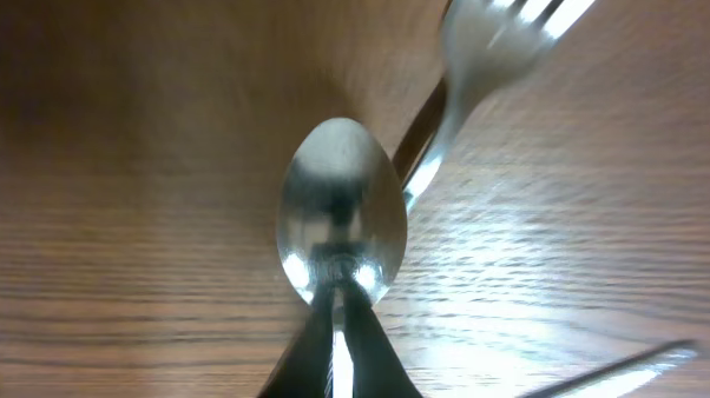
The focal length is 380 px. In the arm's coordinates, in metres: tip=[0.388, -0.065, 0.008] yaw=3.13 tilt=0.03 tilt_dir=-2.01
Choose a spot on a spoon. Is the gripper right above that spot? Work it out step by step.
Spoon: pixel (342, 210)
Going straight down, the gripper lands at: (338, 280)
Error right in the picture ~ 0.001 m
Error up in the picture ~ 0.032 m
Picture right, in the arm's axes = (cos(yaw), sin(yaw)) = (cos(3.13), sin(3.13)) = (-1.000, 0.012)
Picture up, in the arm's axes = (-sin(yaw), cos(yaw)) = (-0.012, -1.000)
Move = error right * picture right + error up * picture up = 0.001 * (-1.000, 0.012) + 0.032 * (-0.012, -1.000) = (-0.001, -0.032) m
Target = tip + move = (0.388, -0.065) + (-0.001, -0.032) = (0.387, -0.097) m
Length of the move = sqrt((-0.001)**2 + (-0.032)**2) = 0.032 m
Lined up (within 0.02 m)? 0.032 >= 0.02, so no
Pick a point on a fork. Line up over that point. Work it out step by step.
Fork: pixel (484, 55)
Going straight down, the gripper lands at: (338, 280)
Error right in the picture ~ 0.032 m
Error up in the picture ~ 0.062 m
Picture right, in the arm's axes = (cos(yaw), sin(yaw)) = (cos(3.13), sin(3.13)) = (-1.000, 0.012)
Picture up, in the arm's axes = (-sin(yaw), cos(yaw)) = (-0.012, -1.000)
Move = error right * picture right + error up * picture up = 0.032 * (-1.000, 0.012) + 0.062 * (-0.012, -1.000) = (-0.033, -0.062) m
Target = tip + move = (0.388, -0.065) + (-0.033, -0.062) = (0.355, -0.127) m
Length of the move = sqrt((-0.033)**2 + (-0.062)**2) = 0.070 m
Lined up already (within 0.02 m)? 0.070 >= 0.02, so no
